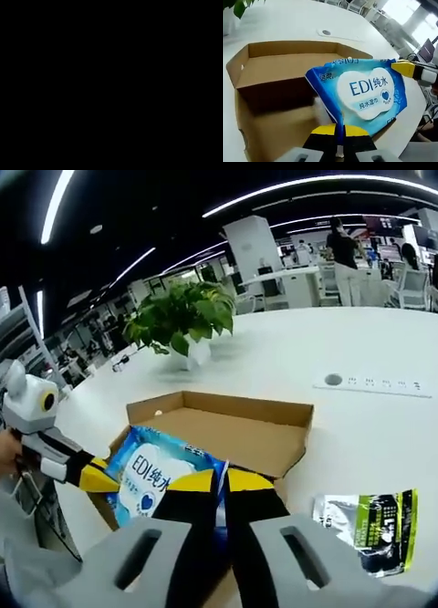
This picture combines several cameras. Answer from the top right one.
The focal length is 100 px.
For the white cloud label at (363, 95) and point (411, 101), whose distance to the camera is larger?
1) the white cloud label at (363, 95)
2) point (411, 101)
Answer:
2)
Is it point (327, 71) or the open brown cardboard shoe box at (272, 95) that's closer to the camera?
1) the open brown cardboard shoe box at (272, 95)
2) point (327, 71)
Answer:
2)
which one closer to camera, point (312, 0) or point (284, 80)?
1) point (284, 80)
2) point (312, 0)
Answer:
1)
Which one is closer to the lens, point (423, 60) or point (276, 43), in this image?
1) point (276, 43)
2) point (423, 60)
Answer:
1)
